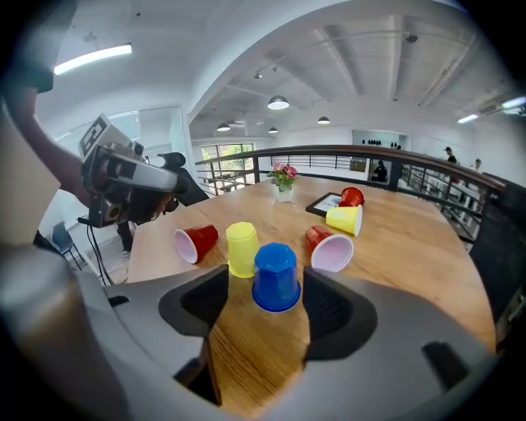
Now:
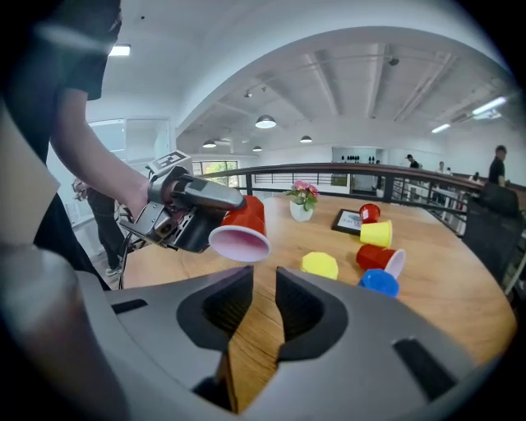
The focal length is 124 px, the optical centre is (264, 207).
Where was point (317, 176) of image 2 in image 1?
[335, 160]
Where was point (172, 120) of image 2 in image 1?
[183, 107]
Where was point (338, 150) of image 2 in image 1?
[358, 134]
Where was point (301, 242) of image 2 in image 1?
[268, 220]
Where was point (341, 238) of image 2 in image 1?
[310, 220]
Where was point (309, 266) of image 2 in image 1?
[230, 230]
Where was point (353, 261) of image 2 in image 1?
[306, 242]
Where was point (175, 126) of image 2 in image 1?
[187, 112]
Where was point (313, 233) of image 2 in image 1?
[285, 212]
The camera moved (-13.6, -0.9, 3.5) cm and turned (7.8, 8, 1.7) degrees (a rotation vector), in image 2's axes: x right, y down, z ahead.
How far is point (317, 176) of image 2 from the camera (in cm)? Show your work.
Match in image 1: (335, 160)
Lens distortion: too large to triangulate
Depth by eye ≈ 562.9 cm
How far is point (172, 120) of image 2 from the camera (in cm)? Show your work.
Match in image 1: (183, 107)
Lens distortion: too large to triangulate
Depth by eye ≈ 195.3 cm
